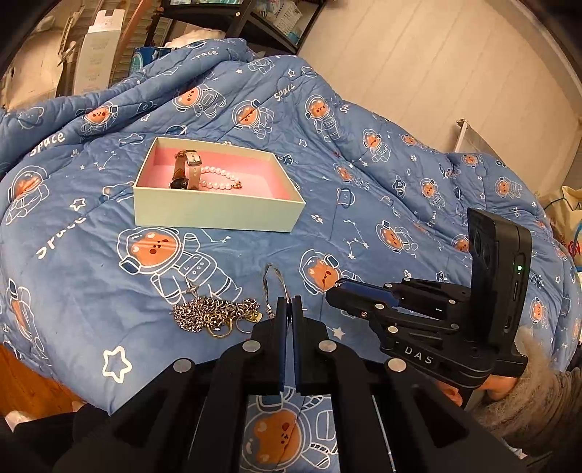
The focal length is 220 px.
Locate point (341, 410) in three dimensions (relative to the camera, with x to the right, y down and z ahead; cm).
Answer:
(1.4, 4.6, 4.8)

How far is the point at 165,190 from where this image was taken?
189 millimetres

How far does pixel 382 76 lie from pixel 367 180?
3.362ft

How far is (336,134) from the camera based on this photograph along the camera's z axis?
0.548 m

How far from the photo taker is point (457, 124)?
0.999m

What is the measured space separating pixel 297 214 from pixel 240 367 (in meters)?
0.229

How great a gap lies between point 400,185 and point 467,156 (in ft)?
1.487

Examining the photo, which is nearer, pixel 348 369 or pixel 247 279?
pixel 348 369

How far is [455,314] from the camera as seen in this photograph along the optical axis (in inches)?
5.31

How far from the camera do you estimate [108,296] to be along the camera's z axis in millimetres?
132

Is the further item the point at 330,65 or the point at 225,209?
the point at 330,65

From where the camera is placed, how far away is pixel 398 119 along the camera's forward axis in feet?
3.763

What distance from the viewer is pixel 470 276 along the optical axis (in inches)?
16.40

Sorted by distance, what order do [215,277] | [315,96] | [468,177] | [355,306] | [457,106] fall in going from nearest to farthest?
[355,306], [215,277], [315,96], [468,177], [457,106]

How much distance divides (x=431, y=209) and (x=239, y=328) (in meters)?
0.677

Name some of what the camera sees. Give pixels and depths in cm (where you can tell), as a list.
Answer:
- wall [418,61]
- thin silver bangle [273,284]
- watch [185,170]: 24.7 cm
- pale green box [218,213]: 23.3 cm
- pearl bracelet [218,179]
- wooden floor [28,385]

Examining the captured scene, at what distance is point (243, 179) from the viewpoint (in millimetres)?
352

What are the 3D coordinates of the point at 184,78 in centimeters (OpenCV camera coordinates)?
(-23.3, -36.9, 34.8)
